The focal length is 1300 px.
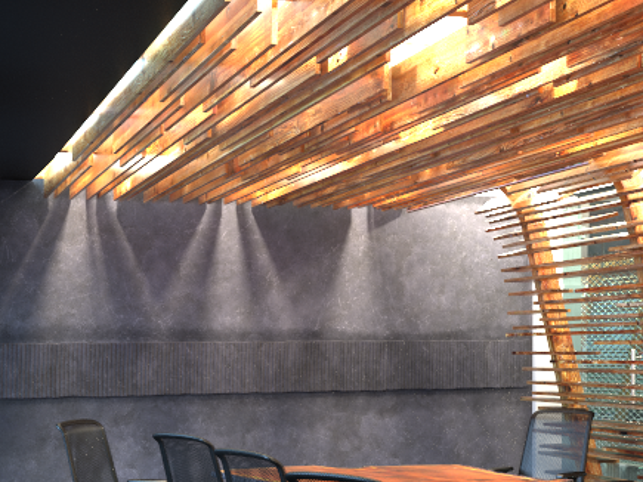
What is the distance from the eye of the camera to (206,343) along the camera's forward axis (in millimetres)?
11685

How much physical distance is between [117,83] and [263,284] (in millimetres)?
5049

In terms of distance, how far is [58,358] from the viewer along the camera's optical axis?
11.3 metres

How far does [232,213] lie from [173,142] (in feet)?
11.9

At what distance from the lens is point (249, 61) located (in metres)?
5.91

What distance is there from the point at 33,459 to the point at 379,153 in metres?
4.34

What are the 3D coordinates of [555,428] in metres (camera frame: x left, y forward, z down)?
(-1.67, 9.54, 1.32)

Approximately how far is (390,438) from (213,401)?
1676 millimetres

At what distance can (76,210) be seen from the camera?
37.5ft

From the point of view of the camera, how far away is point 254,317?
11.9m

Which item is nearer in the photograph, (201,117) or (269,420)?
(201,117)

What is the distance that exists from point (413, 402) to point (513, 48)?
7.06 m

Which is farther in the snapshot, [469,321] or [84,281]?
[469,321]

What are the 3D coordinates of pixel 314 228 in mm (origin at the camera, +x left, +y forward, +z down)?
(63, 12077, -126)

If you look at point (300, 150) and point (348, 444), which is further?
point (348, 444)

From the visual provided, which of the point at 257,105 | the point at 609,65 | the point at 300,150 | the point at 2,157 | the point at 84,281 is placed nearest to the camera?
the point at 609,65

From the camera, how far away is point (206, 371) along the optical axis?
1167cm

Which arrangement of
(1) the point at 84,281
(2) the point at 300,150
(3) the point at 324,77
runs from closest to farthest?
(3) the point at 324,77 → (2) the point at 300,150 → (1) the point at 84,281

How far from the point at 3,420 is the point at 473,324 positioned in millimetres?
4270

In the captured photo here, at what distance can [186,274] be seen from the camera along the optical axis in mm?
11697

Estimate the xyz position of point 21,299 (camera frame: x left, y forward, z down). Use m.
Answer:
(2.48, 11.26, 0.45)

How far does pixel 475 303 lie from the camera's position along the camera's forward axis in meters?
12.5

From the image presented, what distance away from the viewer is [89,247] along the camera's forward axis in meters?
11.5
